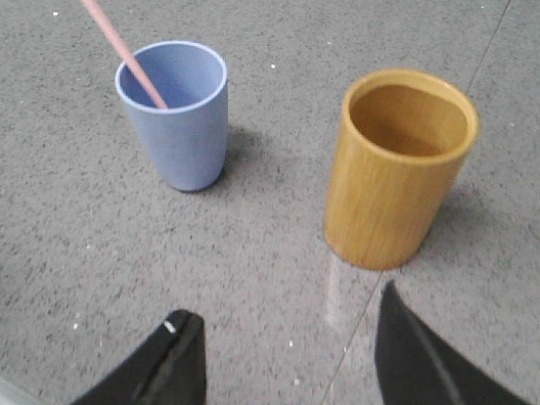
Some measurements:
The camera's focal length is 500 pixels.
Suppose a hand presses on the camera-view left side of the bamboo cylinder at x=409, y=125 and shoves it sideways; will the bamboo cylinder at x=409, y=125 go away from the gripper or toward the gripper? -> Away from the gripper
Does a tool sliding straight from the bamboo cylinder at x=409, y=125 to the blue cup at x=182, y=137 move toward the image's right edge? -> No
